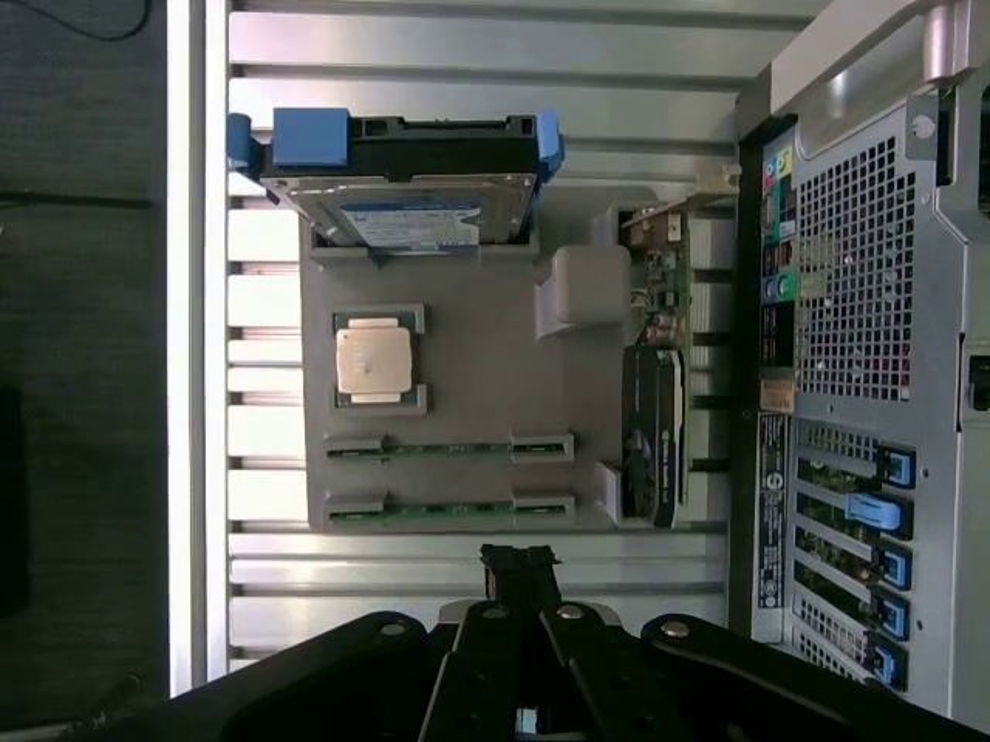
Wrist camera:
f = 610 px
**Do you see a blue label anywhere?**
Yes

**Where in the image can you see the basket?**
Not in view

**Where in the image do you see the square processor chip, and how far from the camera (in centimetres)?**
<379, 359>, 35 cm

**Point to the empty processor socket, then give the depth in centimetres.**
Not visible

